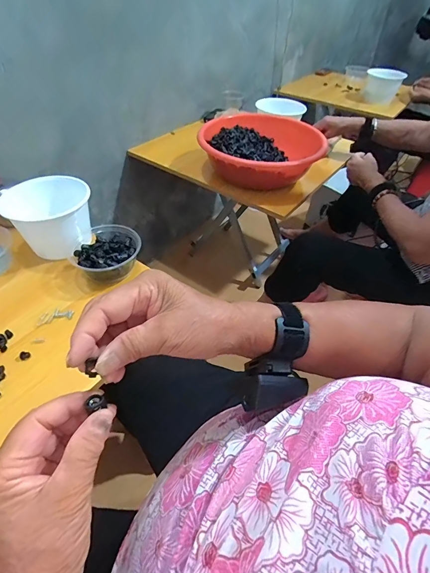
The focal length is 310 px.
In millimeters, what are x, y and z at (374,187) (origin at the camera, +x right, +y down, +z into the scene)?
(408, -254, 809)

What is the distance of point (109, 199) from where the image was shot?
1043 millimetres

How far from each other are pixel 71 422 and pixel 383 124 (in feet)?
3.582

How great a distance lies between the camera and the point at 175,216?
1.272 m

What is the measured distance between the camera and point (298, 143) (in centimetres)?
95.6

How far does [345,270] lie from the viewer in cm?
84.1

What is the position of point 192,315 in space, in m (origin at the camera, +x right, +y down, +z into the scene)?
(-0.017, 0.022, 0.241)

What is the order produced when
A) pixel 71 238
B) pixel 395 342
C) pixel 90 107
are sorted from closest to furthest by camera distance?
1. pixel 395 342
2. pixel 71 238
3. pixel 90 107

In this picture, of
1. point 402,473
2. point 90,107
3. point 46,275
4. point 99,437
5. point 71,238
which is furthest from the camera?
point 90,107

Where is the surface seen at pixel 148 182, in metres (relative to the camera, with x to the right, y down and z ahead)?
(-0.244, -0.380, 1.148)

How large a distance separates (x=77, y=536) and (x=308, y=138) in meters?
1.011

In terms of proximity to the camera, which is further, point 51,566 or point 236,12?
point 236,12

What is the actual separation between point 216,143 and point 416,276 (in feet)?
2.011

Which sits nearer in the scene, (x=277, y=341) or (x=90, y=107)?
(x=277, y=341)

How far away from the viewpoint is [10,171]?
0.775 metres

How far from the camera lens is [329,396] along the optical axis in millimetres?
244

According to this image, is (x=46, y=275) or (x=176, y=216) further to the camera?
(x=176, y=216)

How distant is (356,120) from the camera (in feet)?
3.124

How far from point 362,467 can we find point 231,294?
3.718 feet

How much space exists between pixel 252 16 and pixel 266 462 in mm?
1438

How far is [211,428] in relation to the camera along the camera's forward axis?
0.324m

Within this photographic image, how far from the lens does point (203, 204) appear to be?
1299 millimetres

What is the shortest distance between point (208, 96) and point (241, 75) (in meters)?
0.305
